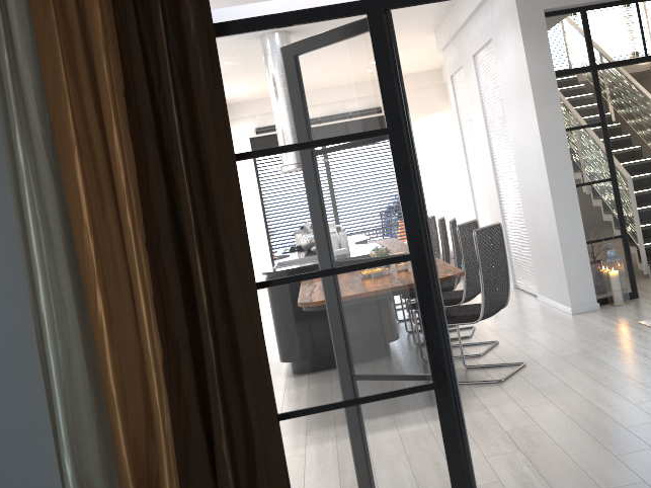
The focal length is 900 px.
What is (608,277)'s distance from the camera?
781 centimetres

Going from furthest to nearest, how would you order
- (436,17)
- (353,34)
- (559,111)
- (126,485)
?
(436,17) > (559,111) > (353,34) > (126,485)

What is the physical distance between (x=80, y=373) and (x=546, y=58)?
5631 millimetres

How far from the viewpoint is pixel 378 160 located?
3.58 meters

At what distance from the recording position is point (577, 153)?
313 inches

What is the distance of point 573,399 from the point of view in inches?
203

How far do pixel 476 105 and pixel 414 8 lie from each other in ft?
4.41

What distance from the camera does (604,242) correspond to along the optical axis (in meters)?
7.99

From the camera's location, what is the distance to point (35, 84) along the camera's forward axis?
3.28m

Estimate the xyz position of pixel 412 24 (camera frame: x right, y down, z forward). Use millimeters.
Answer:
(1084, -2742, 11027)

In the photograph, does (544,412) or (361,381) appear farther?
(544,412)

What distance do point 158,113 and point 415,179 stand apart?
1026 millimetres

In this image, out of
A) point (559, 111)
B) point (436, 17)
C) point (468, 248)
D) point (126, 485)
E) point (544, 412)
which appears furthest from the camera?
point (436, 17)

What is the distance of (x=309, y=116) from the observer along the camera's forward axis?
357 centimetres

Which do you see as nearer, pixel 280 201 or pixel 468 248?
pixel 280 201

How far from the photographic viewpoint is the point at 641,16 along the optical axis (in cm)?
790

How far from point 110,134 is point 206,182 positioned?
1.23ft

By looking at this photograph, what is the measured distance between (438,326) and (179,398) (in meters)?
1.04

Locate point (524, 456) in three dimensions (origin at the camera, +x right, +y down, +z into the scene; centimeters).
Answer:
(96, 102, 435)

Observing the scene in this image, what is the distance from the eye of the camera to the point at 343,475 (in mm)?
3639

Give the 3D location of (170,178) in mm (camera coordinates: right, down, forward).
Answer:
(-556, -238, 3285)

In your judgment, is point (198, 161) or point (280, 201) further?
point (280, 201)

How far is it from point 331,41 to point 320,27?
0.07m
